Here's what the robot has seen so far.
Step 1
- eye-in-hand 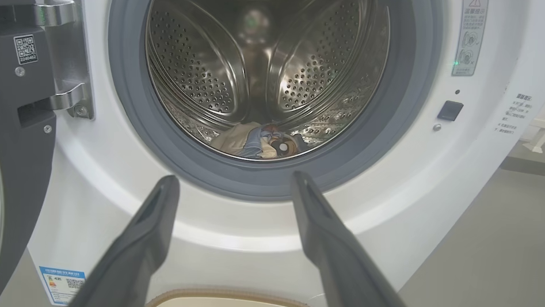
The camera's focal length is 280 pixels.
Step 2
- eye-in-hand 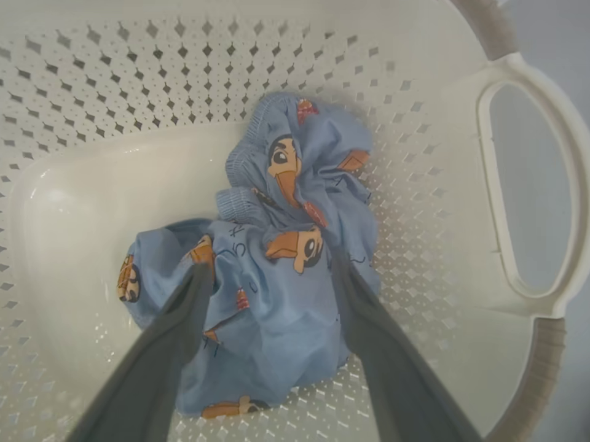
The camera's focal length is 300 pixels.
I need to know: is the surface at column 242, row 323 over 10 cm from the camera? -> Yes
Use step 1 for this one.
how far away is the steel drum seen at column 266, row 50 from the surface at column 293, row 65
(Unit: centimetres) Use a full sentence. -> A string stretched from the surface at column 293, row 65 to the steel drum seen at column 266, row 50 would measure 6.8 cm.
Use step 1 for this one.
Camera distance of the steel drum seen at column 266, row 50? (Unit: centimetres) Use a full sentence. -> The estimated depth of the steel drum seen at column 266, row 50 from the camera is 58.3 cm.
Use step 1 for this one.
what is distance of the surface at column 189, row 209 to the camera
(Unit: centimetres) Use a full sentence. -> The camera is separated from the surface at column 189, row 209 by 36.4 cm.
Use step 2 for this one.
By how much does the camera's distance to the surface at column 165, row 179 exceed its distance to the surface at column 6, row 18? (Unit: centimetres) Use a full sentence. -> Along the viewing axis, the surface at column 165, row 179 lies beyond the surface at column 6, row 18 by 8.4 cm.
